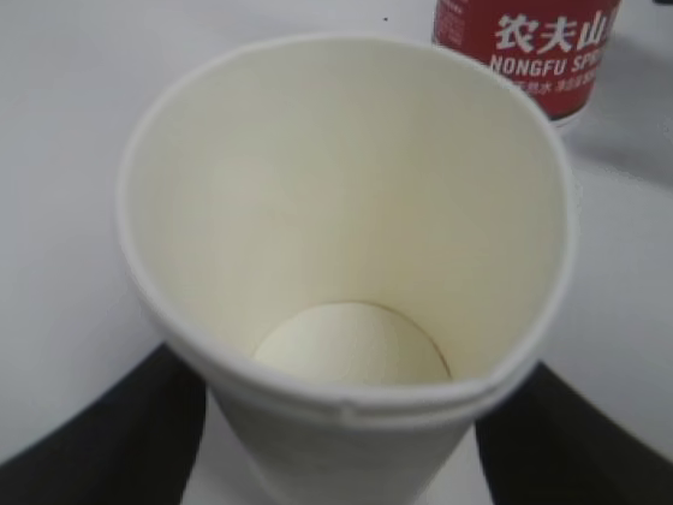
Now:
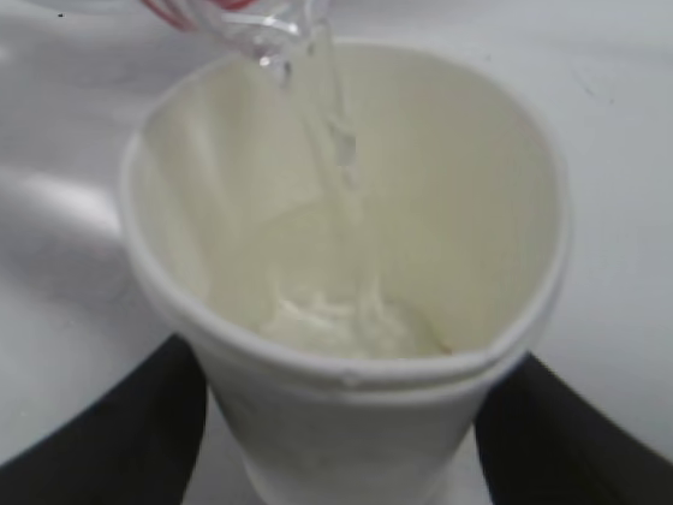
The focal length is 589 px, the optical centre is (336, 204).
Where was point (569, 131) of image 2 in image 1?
out of view
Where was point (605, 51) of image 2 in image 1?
out of view
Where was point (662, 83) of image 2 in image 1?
out of view
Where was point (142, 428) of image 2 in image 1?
on the gripper
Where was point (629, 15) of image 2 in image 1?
out of view
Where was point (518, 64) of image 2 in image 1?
out of view
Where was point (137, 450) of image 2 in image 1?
on the gripper
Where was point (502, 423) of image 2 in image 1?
on the gripper
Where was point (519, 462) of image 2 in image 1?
on the gripper
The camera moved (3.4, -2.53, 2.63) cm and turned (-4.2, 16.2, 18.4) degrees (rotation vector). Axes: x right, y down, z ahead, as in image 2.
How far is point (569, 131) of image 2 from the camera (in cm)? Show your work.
Same point in image 1: out of view, so can't triangulate
Estimated depth ≈ 22.8 cm
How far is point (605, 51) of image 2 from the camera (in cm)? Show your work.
Same point in image 1: out of view, so can't triangulate
Estimated depth ≈ 26.6 cm
